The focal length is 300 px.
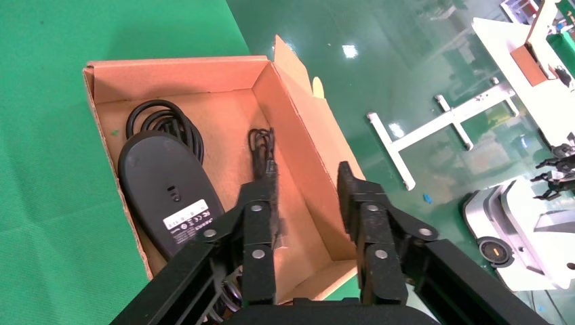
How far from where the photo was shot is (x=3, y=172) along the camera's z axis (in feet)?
0.688

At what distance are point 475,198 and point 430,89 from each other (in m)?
0.920

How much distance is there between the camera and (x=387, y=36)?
2209 mm

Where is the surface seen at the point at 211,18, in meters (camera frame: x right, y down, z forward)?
(-0.100, -0.191, 0.379)

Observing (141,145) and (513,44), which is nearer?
(141,145)

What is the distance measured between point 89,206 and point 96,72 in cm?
10.3

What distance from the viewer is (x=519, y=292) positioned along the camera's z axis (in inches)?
67.45

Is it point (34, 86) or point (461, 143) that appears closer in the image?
point (34, 86)

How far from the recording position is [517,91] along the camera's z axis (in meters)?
1.090

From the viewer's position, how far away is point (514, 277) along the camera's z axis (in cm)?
163.0

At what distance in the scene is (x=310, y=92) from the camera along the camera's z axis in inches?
18.25

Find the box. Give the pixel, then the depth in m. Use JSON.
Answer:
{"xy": [305, 149], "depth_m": 0.316}

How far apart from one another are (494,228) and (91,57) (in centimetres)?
195.2

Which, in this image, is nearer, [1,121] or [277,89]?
[1,121]

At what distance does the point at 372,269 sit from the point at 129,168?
0.186 m

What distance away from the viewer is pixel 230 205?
0.952 ft

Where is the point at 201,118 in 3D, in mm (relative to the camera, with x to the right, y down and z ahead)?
(-92, -50, 308)

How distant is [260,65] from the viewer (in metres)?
0.319
